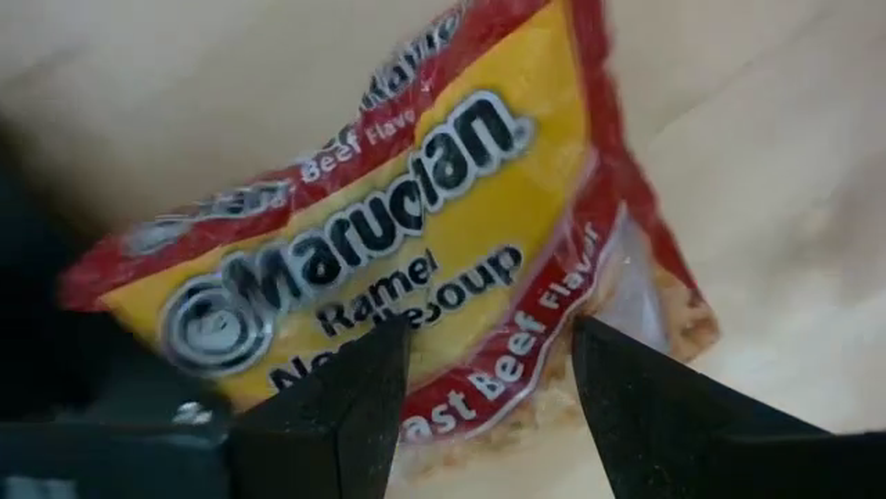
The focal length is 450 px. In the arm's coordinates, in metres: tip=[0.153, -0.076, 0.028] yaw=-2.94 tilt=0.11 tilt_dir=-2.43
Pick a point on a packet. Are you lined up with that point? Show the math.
Packet: at (465, 219)
Going straight down, the gripper lands at: (488, 331)
Offset right in the image ≈ -0.006 m
Offset up in the image ≈ 0.028 m
Image right, in the arm's axes = (cos(yaw), sin(yaw)) = (cos(-2.94), sin(-2.94)) = (-0.980, -0.200)
Image up, in the arm's axes = (-sin(yaw), cos(yaw)) = (0.200, -0.980)
Move = offset right × image right + offset up × image up = -0.006 × (-0.980, -0.200) + 0.028 × (0.200, -0.980) = (0.011, -0.026) m
New position = tip + move = (0.153, -0.076) + (0.011, -0.026) = (0.164, -0.102) m
Length of the move = √(0.011² + (-0.026)²) = 0.028 m
Lined up (within 0.02 m)? 0.028 ≥ 0.02, so no
